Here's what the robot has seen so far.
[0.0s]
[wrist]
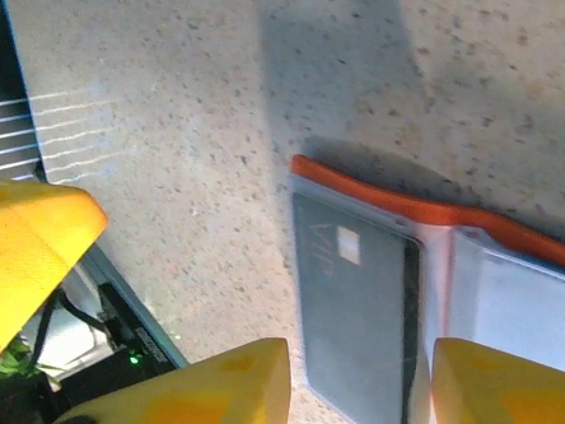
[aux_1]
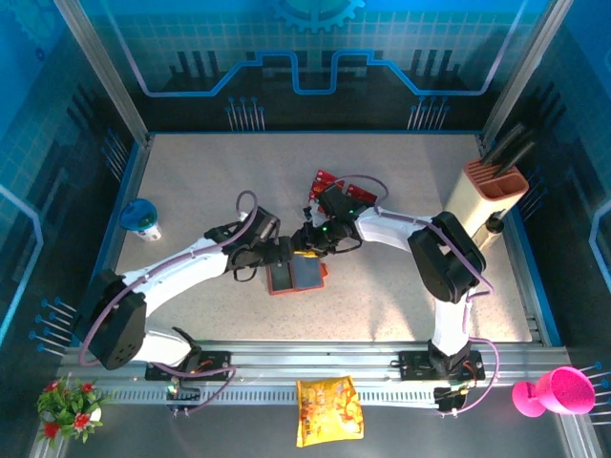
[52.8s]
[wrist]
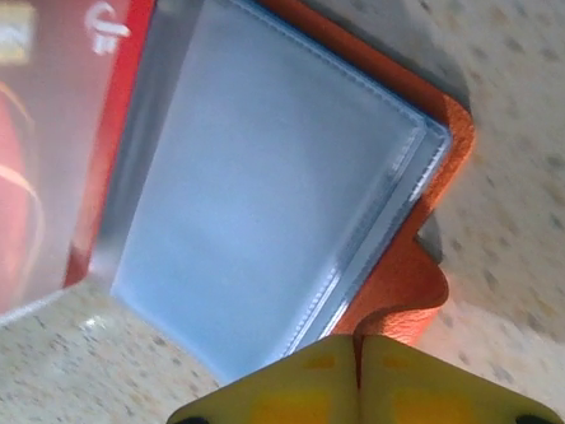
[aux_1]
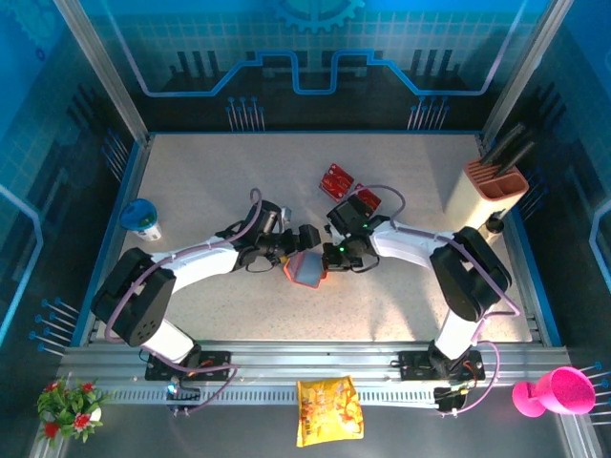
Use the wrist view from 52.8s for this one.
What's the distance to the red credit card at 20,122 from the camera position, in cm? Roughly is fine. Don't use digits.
ten centimetres

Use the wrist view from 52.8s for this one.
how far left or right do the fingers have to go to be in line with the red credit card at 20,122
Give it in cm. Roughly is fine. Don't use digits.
left: seven centimetres

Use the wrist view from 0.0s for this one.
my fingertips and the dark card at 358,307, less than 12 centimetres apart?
yes

